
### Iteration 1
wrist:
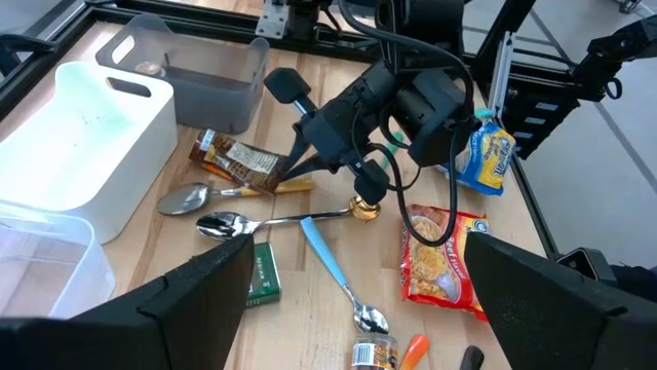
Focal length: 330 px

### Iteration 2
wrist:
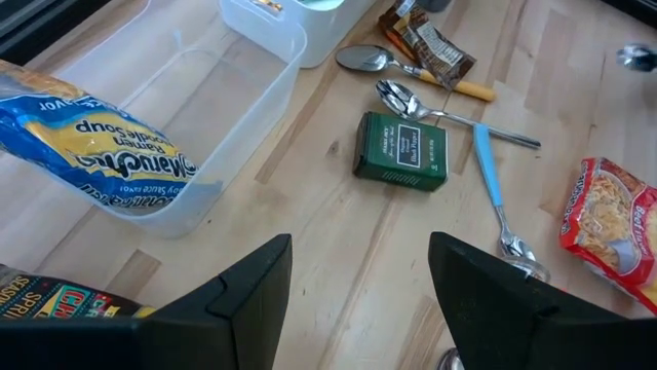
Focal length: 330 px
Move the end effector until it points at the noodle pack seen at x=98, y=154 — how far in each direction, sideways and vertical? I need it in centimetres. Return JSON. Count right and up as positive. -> {"right_cm": -14.3, "up_cm": 0.9}
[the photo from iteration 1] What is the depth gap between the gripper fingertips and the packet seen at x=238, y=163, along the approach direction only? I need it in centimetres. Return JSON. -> {"result_cm": 32.0}
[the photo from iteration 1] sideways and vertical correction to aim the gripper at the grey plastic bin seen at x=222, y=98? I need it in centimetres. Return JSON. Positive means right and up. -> {"right_cm": -15.6, "up_cm": 1.7}
